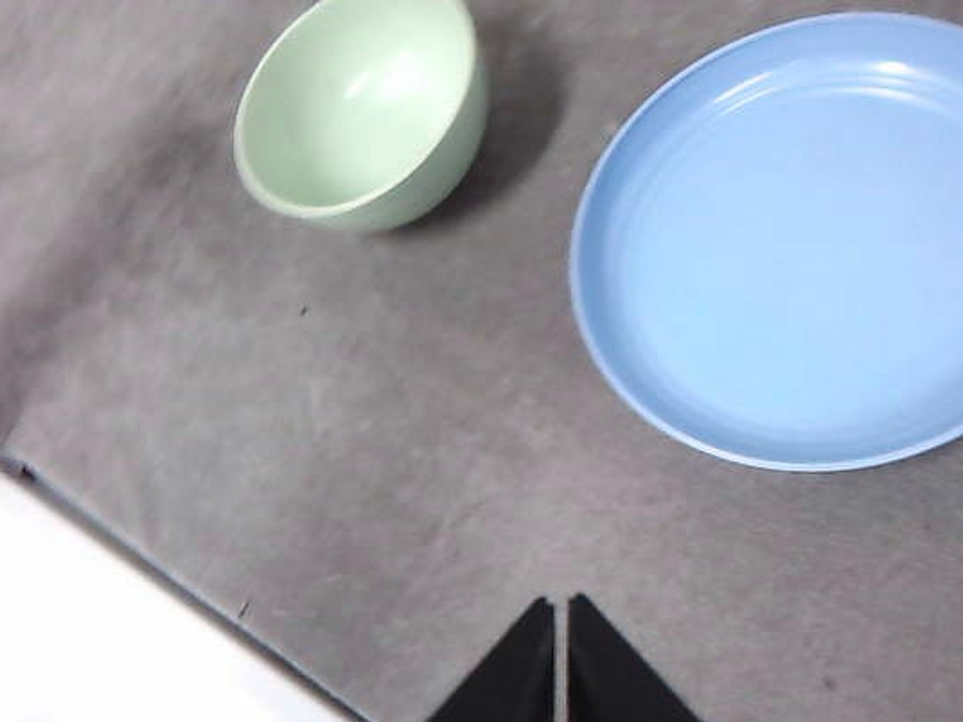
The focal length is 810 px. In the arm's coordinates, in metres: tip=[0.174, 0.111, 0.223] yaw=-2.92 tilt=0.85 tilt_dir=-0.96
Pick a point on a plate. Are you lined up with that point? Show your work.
Plate: at (843, 236)
Spot straight below the gripper: (775, 708)
Gap right in the picture ≈ 0.048 m
Gap up in the picture ≈ 0.187 m
Picture right, in the arm's axes = (cos(yaw), sin(yaw)) = (cos(-2.92), sin(-2.92)) = (-0.976, -0.220)
Picture up, in the arm's axes = (-sin(yaw), cos(yaw)) = (0.220, -0.976)
Move = gap right · picture right + gap up · picture up = 0.048 · (-0.976, -0.220) + 0.187 · (0.220, -0.976) = (-0.006, -0.193) m
Target = tip + move = (0.174, 0.111) + (-0.006, -0.193) = (0.168, -0.082) m
Length of the move = √((-0.006)² + (-0.193)²) = 0.193 m
Lined up (within 0.02 m)? 0.193 ≥ 0.02, so no
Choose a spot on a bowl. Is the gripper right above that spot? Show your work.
Bowl: at (365, 108)
Spot straight below the gripper: (775, 708)
Gap right in the picture ≈ -0.187 m
Gap up in the picture ≈ 0.317 m
Picture right, in the arm's axes = (cos(yaw), sin(yaw)) = (cos(-2.92), sin(-2.92)) = (-0.976, -0.220)
Picture up, in the arm's axes = (-sin(yaw), cos(yaw)) = (0.220, -0.976)
Move = gap right · picture right + gap up · picture up = -0.187 · (-0.976, -0.220) + 0.317 · (0.220, -0.976) = (0.252, -0.268) m
Target = tip + move = (0.174, 0.111) + (0.252, -0.268) = (0.426, -0.157) m
Length of the move = √(0.252² + (-0.268)²) = 0.368 m
Lined up (within 0.02 m)? 0.368 ≥ 0.02, so no
